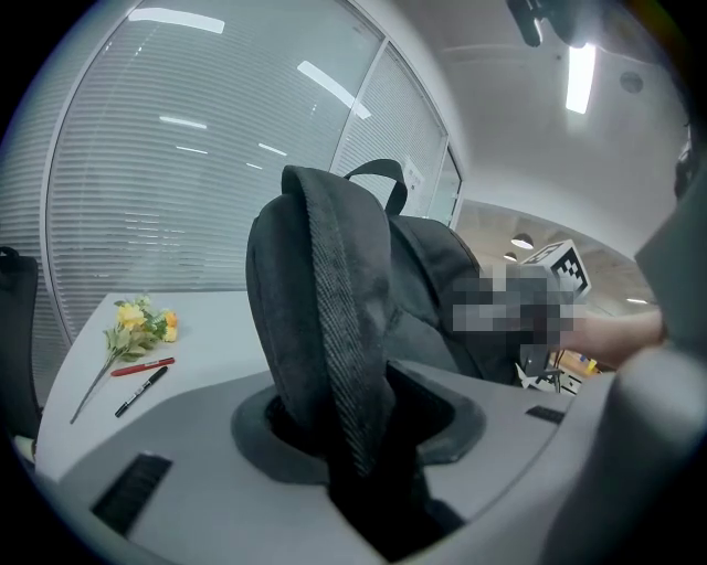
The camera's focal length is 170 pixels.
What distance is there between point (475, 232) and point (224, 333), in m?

~2.991 metres

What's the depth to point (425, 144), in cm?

It's 105.5 centimetres away.

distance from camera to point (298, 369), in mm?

Approximately 66 millimetres.

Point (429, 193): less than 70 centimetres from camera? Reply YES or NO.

NO.

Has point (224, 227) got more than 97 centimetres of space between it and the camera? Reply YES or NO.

NO.

